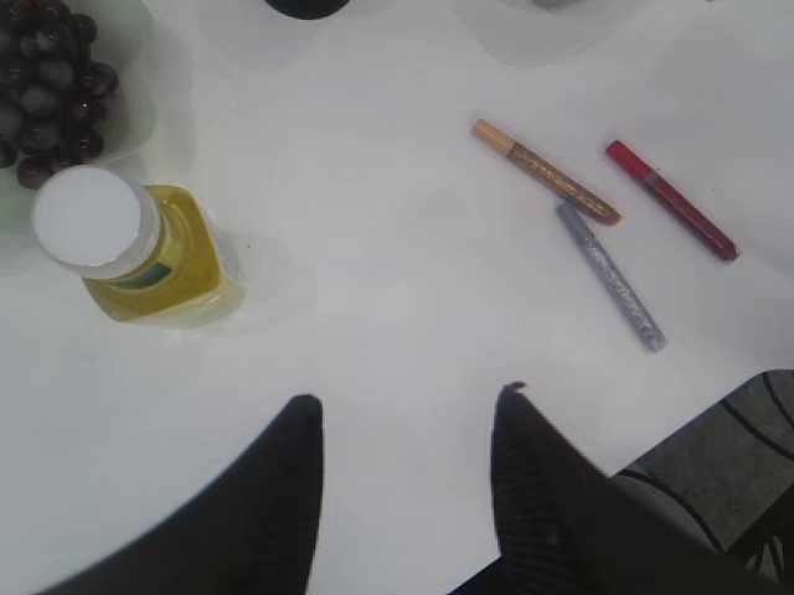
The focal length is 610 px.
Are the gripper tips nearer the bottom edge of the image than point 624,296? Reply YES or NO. YES.
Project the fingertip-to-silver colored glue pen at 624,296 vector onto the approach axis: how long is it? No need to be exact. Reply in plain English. To be level with the silver colored glue pen at 624,296, the gripper must still advance 0.32m.
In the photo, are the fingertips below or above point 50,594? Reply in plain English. In the photo, the fingertips are above point 50,594.
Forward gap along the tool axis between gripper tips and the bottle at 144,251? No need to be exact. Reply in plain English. The along-axis distance from the fingertips to the bottle at 144,251 works out to 0.12m.
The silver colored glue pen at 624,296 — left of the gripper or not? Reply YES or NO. NO
